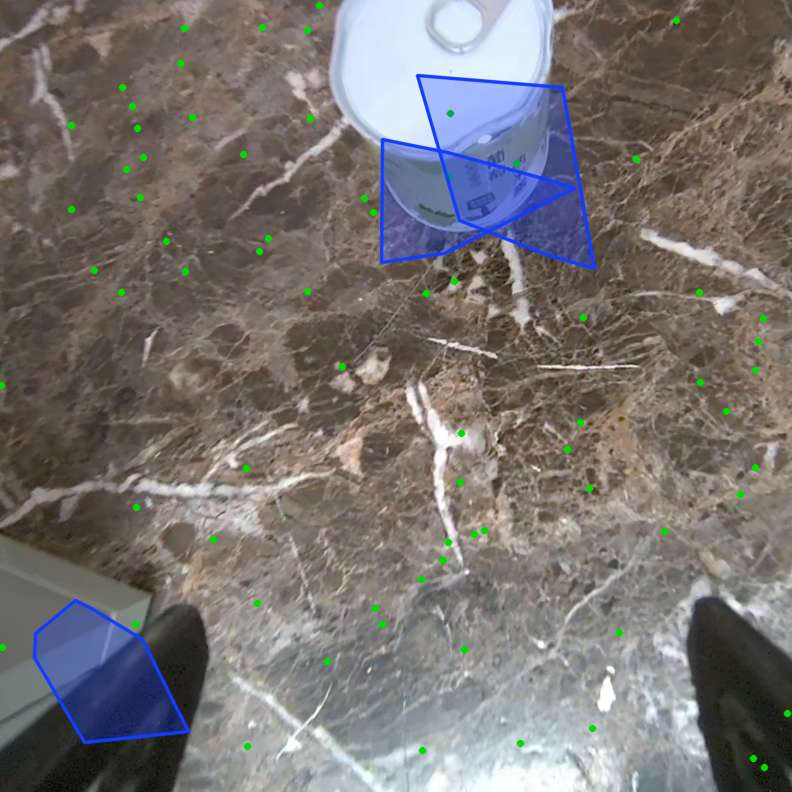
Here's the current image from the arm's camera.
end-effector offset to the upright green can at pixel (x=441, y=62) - right: 0.1 cm; up: 9.2 cm; forward: 12.1 cm
